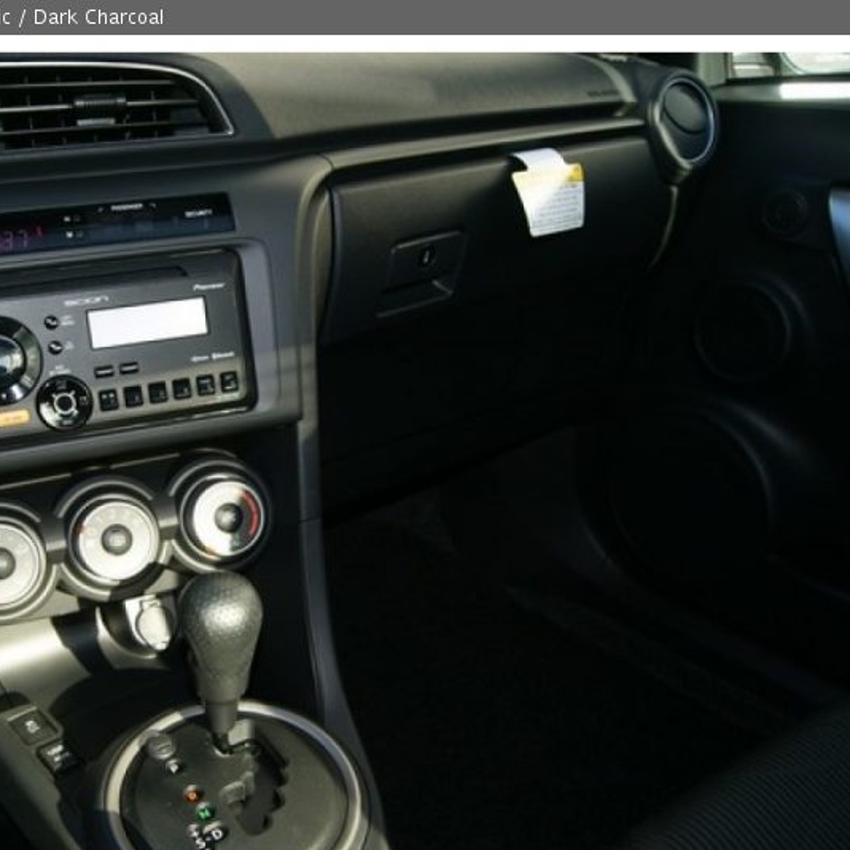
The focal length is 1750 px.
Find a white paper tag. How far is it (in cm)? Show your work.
Location: (551, 191)
Endpoints: (535, 150), (565, 231)
Size in the image = sqrt((565 - 535)^2 + (231 - 150)^2) = 86 px
Actual size: about 6.2 cm
Distance from the camera = focal length * actual size / size in the image = 1750 * 6.2 / 86 = 126.2 cm
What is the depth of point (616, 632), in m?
1.579
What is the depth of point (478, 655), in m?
1.571
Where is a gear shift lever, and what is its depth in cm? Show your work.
Location: (220, 643)
Endpoints: (220, 570), (222, 747)
Size in the image = sqrt((222 - 220)^2 + (747 - 570)^2) = 177 px
Actual size: about 10.3 cm
Distance from the camera = focal length * actual size / size in the image = 1750 * 10.3 / 177 = 101.8 cm
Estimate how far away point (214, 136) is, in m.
1.094
